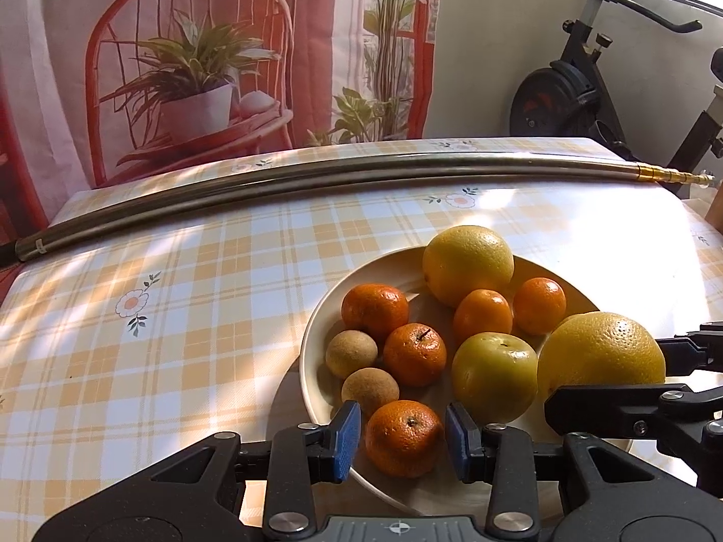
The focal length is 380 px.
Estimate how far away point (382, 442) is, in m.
0.162
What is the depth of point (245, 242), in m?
0.307
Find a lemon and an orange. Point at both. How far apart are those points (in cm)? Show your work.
Lemon: at (465, 259), depth ≈ 22.7 cm
Orange: at (403, 433), depth ≈ 16.1 cm
Offset in the image plane ≈ 9.4 cm
Depth offset = 22.7 - 16.1 = 6.6 cm
Straight-line distance = sqrt(offset in the image plane^2 + depth offset^2) = sqrt(9.4^2 + 6.6^2) = 11.5 cm
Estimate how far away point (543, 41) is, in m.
1.195
